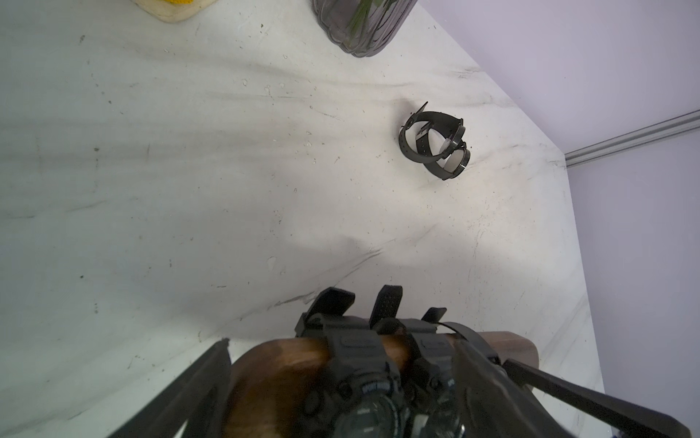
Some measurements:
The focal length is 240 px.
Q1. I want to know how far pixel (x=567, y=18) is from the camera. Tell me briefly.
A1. Somewhere near 406 millimetres.

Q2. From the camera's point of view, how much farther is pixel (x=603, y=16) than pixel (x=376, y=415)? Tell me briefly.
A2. It's 298 millimetres deeper.

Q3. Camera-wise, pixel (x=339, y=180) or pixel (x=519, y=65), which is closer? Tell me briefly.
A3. That would be pixel (x=339, y=180).

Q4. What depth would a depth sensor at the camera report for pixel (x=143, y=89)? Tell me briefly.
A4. 165 millimetres or so.

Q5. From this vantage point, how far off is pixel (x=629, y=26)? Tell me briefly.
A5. 409 millimetres.

